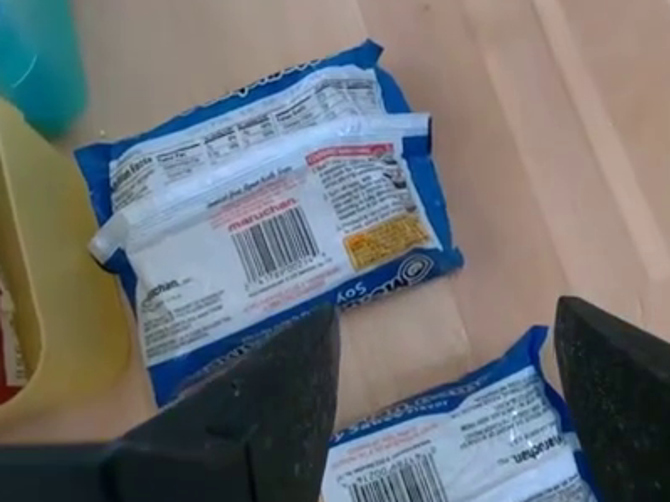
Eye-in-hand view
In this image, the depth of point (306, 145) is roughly 22.2 centimeters.
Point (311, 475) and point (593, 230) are 19.1 centimeters apart.
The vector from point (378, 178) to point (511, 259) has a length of 7.0 centimeters.
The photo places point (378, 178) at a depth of 21.7 centimeters.
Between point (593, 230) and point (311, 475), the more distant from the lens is point (593, 230).
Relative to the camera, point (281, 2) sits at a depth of 28.2 centimeters.
